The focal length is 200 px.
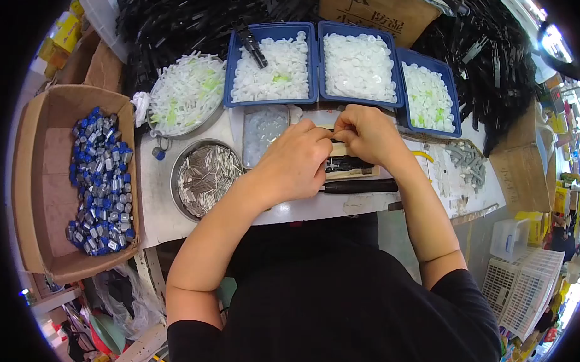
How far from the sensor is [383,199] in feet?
1.009

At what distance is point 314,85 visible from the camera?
270mm

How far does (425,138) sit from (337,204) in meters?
0.217

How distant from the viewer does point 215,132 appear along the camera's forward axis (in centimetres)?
32.5

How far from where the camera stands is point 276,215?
0.306 meters

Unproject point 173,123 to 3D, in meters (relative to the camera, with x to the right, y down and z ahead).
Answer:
(-0.209, -0.103, 0.291)

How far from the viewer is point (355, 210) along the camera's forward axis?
30.9 cm

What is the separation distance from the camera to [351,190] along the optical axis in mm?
304

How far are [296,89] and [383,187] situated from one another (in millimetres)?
219

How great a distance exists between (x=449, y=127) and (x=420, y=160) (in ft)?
0.310

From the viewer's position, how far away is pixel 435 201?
0.230 metres

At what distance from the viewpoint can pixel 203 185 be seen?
0.310m

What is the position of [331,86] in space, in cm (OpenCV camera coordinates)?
(6.1, -14.7, 27.0)

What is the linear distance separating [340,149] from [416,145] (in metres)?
0.171

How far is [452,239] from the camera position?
0.753 ft

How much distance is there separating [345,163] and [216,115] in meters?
0.232

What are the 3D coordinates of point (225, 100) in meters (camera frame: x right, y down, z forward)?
(-0.101, -0.124, 0.271)
